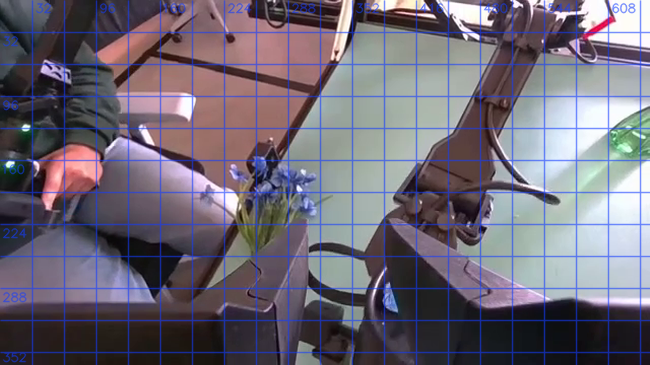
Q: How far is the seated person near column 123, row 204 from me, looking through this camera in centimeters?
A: 72.8
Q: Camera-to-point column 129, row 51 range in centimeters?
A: 236.0
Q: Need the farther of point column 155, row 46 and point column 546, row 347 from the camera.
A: point column 155, row 46
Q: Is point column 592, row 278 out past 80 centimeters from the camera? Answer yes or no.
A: No
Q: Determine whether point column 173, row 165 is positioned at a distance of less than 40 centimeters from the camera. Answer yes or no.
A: No
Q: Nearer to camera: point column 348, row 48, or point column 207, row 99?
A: point column 348, row 48
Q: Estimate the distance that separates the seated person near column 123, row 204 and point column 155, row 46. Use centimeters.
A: 212.8
